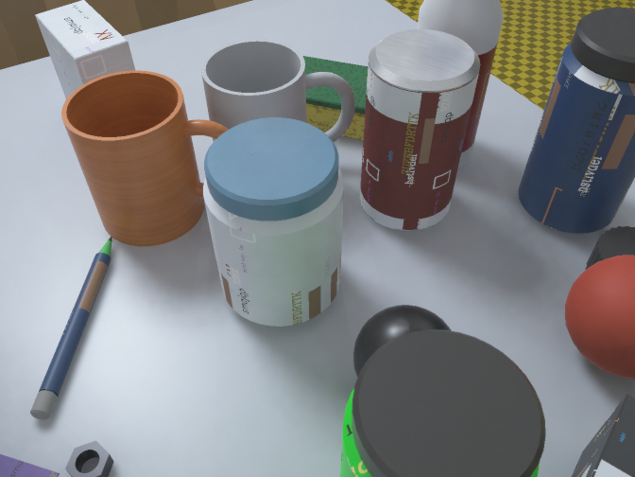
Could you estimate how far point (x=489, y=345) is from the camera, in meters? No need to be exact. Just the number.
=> 0.22
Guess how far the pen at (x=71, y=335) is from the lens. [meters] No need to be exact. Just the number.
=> 0.36
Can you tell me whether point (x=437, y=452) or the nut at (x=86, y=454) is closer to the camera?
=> point (x=437, y=452)
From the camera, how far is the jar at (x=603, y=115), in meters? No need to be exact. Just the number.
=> 0.35
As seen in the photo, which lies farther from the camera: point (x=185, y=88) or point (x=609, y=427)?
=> point (x=185, y=88)
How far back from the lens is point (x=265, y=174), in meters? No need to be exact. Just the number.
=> 0.31
